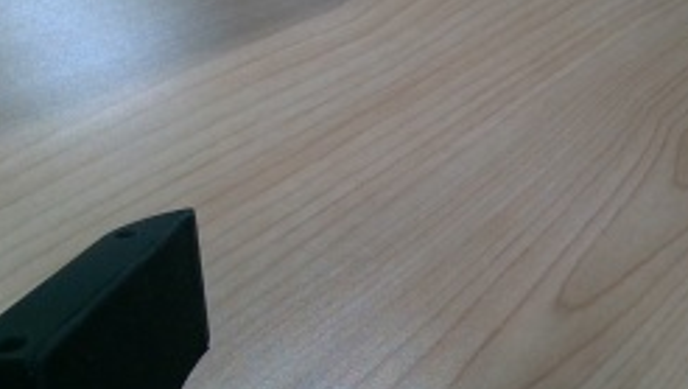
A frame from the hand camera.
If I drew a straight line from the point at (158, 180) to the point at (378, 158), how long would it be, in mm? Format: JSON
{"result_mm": 66}

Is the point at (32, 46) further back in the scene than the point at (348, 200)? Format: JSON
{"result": true}

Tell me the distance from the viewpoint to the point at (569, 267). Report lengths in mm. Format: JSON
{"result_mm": 165}

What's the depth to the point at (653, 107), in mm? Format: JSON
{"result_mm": 214}

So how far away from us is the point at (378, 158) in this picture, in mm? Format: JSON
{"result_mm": 194}

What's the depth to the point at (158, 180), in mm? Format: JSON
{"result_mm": 185}

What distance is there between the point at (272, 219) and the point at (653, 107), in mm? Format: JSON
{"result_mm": 146}

